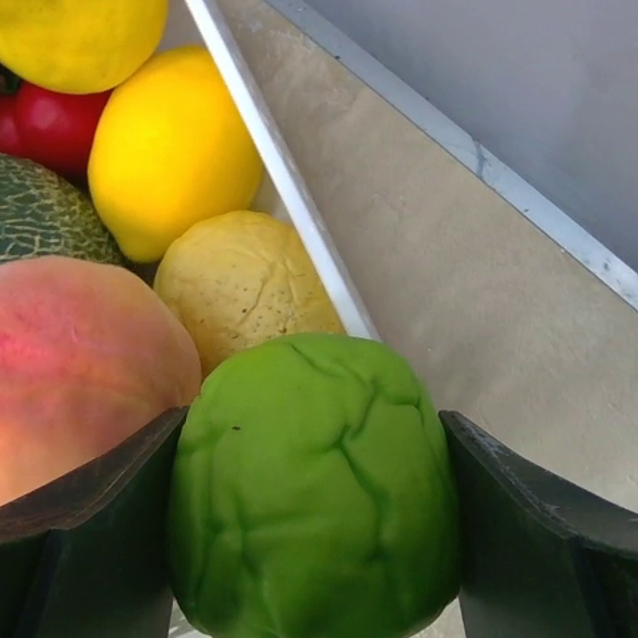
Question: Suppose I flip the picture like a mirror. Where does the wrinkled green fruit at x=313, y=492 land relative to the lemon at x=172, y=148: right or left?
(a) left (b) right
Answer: a

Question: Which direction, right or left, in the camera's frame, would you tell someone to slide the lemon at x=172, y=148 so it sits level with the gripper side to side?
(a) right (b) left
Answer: a

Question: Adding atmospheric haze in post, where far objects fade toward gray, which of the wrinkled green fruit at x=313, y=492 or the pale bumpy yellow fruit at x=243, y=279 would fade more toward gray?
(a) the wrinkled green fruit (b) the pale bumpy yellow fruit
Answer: b

